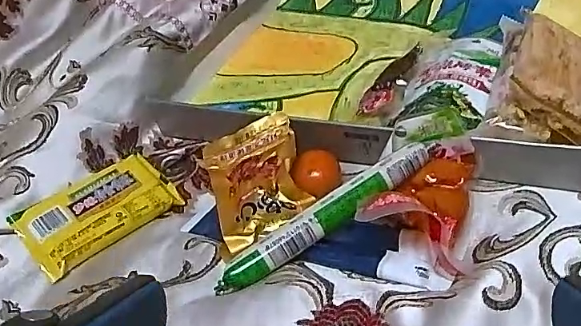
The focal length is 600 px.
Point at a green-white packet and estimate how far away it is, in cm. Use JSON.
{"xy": [332, 212], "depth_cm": 32.7}
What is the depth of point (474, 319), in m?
0.260
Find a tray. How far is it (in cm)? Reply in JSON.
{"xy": [576, 168], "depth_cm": 33.9}
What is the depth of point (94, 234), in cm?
34.7
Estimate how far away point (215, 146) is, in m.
0.394
